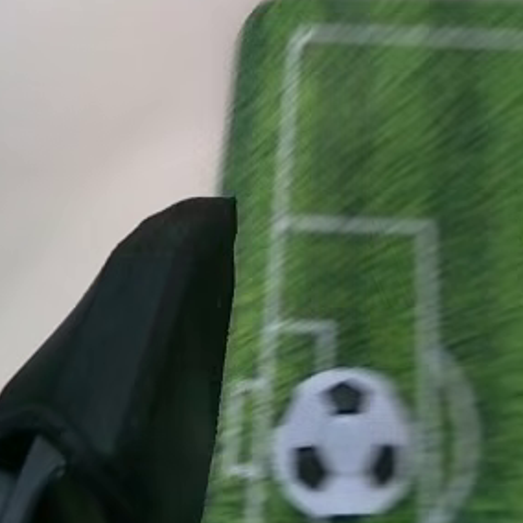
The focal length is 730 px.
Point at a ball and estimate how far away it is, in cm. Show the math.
Position in the image: (343, 442)
Opposite edges: (341, 367), (341, 516)
Apparent size = 516 - 367 = 149 px
True size ≈ 2.5 cm
Distance = focal length · true size / apparent size = 730 · 2.5 / 149 = 12.2 cm
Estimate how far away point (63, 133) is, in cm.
16.3
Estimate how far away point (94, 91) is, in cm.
16.8
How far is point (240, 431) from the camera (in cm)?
13.1
